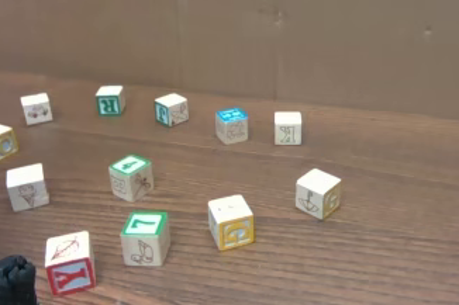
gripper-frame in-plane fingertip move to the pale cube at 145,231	Left: 10 centimeters; down: 15 centimeters
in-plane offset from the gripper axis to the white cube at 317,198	Right: 4 centimeters; down: 16 centimeters
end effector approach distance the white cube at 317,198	26 centimeters
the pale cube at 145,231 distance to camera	34 centimeters
